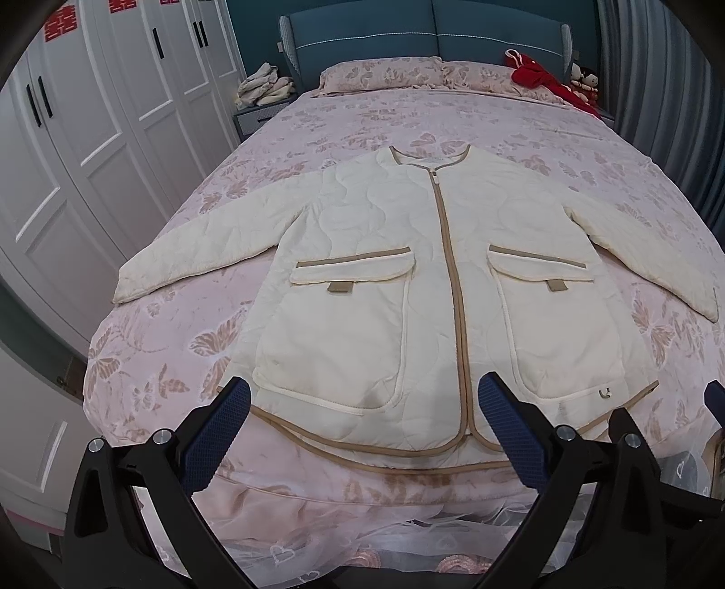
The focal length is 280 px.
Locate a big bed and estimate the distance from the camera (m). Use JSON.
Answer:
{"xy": [453, 122], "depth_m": 0.743}

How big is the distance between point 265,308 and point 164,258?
0.29 meters

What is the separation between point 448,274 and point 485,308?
6.6 centimetres

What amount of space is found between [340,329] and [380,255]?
12.3 cm

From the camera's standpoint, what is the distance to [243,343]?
30.7cm

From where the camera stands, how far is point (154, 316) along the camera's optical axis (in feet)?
1.24

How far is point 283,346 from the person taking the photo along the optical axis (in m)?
0.29

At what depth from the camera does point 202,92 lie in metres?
1.17

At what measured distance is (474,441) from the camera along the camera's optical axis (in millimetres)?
214

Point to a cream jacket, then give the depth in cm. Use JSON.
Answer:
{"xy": [435, 289], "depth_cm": 32.1}

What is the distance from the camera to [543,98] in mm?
982

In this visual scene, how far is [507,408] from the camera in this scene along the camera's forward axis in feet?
0.27

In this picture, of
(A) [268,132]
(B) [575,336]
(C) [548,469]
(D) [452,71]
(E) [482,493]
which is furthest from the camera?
(D) [452,71]

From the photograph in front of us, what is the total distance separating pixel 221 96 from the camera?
1.35 m

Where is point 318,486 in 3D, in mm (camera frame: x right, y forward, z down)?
(-41, 217, 182)

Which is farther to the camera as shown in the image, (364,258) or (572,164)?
(572,164)

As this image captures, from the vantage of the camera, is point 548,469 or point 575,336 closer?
point 548,469

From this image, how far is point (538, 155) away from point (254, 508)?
0.90m

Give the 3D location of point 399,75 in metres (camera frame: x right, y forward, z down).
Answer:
(0.192, 1.108, -1.128)
